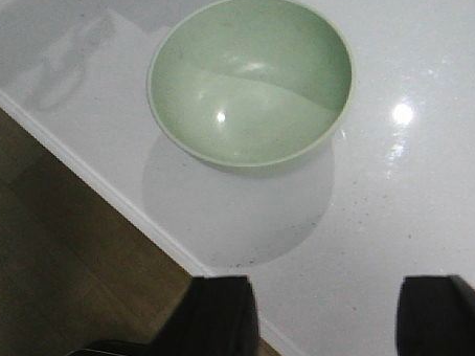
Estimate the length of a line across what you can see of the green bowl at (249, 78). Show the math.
Actual size: about 13.0 cm
Opposite edges: (148, 81), (351, 81)
Apparent size = 351 - 148 = 203 px
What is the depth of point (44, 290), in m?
1.132
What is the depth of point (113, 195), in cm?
36.5
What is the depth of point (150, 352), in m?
0.086
